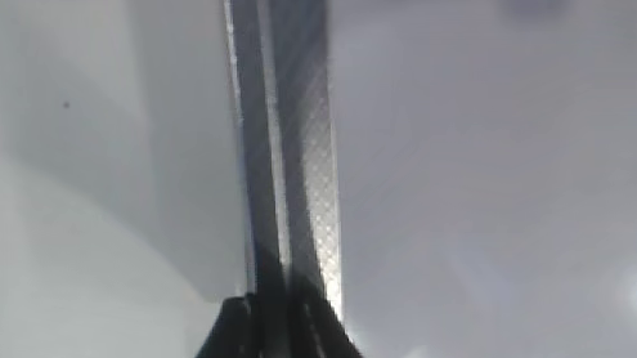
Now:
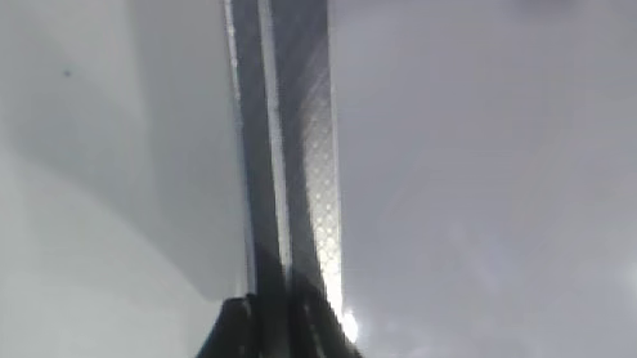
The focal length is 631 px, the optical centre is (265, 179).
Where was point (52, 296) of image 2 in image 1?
[50, 321]
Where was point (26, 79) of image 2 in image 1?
[26, 108]
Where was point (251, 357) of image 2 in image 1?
on the gripper
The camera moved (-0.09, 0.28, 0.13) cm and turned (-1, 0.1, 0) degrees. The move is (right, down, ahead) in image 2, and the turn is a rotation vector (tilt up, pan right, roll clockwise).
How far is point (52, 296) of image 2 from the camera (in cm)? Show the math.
Same point in image 1: (50, 321)
Lens distortion: small
With the camera's turn undone = (50, 321) rotated by (1, -0.1, 0) degrees = (50, 310)
Parallax in y = 310 − 296 = 14 px
Pixels from centre = 310 − 179 = 131 px
Depth = (focal length × move down − pixels from centre × move ahead) ÷ parallax = (631 × 0.28 − 131 × 0.13) ÷ 14 = (176.68 − 17.03) ÷ 14 = 159.65 ÷ 14 = 11.4 cm
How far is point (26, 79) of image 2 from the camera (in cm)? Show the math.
Same point in image 1: (26, 108)
Lens distortion: small
With the camera's turn undone = (26, 108) rotated by (1, -0.1, 0) degrees = (24, 97)
Parallax in y = 97 − 79 = 18 px
Pixels from centre = 97 − 179 = -82 px
Depth = (focal length × move down − pixels from centre × move ahead) ÷ parallax = (631 × 0.28 − (-82) × 0.13) ÷ 18 = (176.68 − (-10.66)) ÷ 18 = 187.34 ÷ 18 = 10.4 cm
